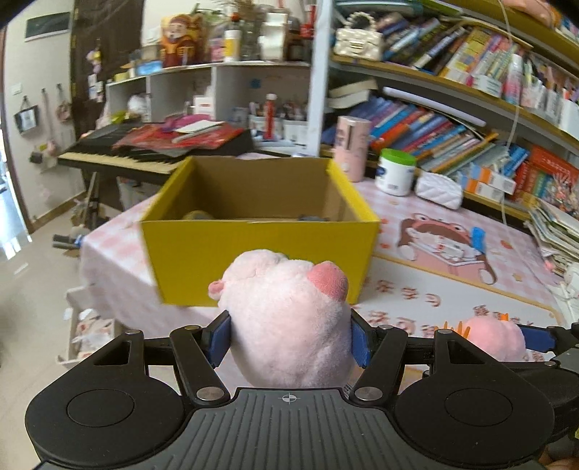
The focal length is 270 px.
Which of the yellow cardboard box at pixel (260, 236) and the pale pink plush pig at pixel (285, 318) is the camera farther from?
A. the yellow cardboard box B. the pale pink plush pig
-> A
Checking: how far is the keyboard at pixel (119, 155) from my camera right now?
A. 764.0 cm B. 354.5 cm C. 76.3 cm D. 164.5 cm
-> C
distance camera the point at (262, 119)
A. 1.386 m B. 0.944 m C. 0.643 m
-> B
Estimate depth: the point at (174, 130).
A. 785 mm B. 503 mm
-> A
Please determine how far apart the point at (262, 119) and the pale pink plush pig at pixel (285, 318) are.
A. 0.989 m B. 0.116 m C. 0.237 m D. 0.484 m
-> A
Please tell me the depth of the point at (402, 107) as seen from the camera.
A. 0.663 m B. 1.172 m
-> A
